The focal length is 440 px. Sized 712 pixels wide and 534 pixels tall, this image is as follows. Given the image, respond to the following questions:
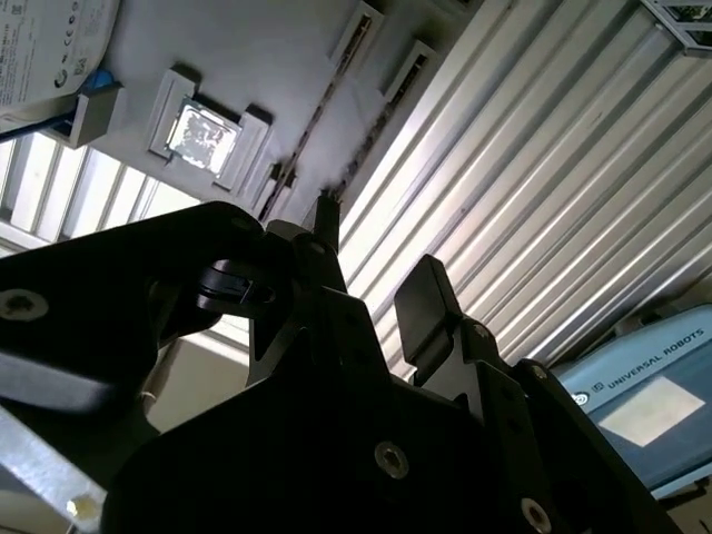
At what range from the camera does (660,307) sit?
35.4 centimetres

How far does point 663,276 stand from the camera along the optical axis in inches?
13.70

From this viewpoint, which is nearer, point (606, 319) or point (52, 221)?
point (52, 221)

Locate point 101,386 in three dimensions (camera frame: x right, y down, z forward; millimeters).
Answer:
(-36, 17, 62)

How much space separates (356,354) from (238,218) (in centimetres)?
5.1

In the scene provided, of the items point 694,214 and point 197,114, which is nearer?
point 197,114

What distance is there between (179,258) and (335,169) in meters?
0.21

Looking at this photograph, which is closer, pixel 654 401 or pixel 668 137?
pixel 668 137

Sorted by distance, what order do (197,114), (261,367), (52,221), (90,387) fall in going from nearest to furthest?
(90,387)
(261,367)
(197,114)
(52,221)

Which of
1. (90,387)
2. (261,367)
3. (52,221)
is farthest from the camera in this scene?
(52,221)

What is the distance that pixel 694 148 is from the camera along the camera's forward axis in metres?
0.29

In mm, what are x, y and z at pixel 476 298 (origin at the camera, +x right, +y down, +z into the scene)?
(99, 26, 356)

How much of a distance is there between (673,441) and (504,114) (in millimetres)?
347

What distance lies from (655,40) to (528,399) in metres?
0.27

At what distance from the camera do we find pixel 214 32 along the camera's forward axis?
0.815 ft

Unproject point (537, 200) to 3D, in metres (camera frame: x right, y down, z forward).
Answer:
(0.131, -0.047, 0.313)

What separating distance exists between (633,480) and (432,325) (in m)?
0.06

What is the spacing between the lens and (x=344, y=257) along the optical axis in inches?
13.18

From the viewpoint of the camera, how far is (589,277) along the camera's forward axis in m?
0.35

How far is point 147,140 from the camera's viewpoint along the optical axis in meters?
0.27

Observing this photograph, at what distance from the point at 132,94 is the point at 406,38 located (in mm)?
167

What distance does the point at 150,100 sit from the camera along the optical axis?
10.46 inches

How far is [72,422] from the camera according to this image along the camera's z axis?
6.3 cm
